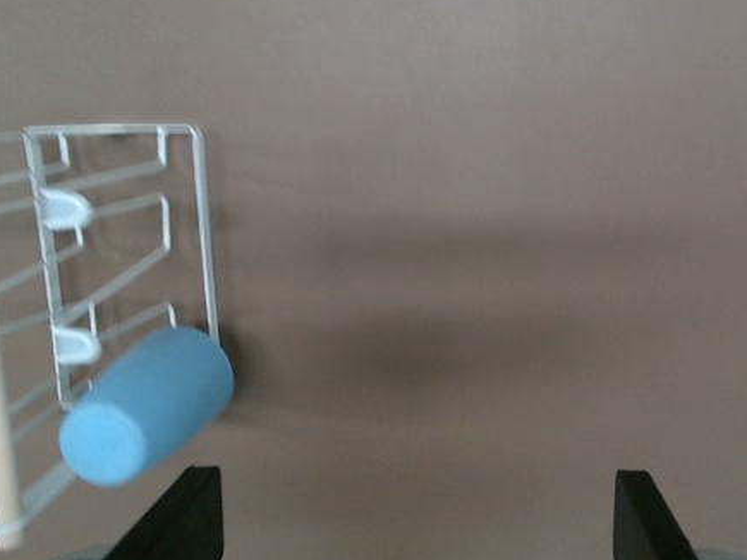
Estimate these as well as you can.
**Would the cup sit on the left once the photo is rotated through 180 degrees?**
No

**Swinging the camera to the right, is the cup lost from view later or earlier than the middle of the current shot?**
Earlier

